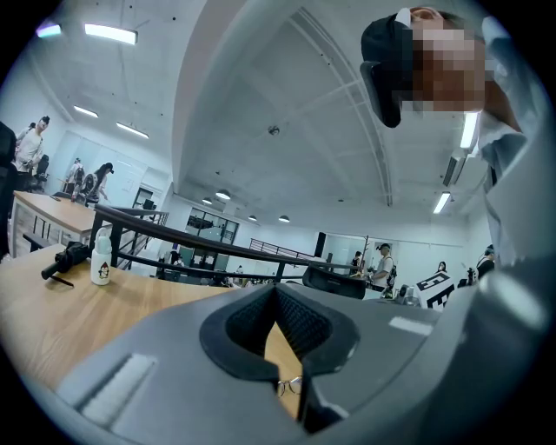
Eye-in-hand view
**The surface at <375, 215> or the surface at <281, 239>, which one's closer? Format: JSON**
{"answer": "surface at <375, 215>"}

**The surface at <307, 122> or the surface at <304, 97>, which one's closer? Format: JSON**
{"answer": "surface at <304, 97>"}

**The surface at <229, 111> or the surface at <372, 129>, which one's closer? Format: JSON**
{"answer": "surface at <372, 129>"}

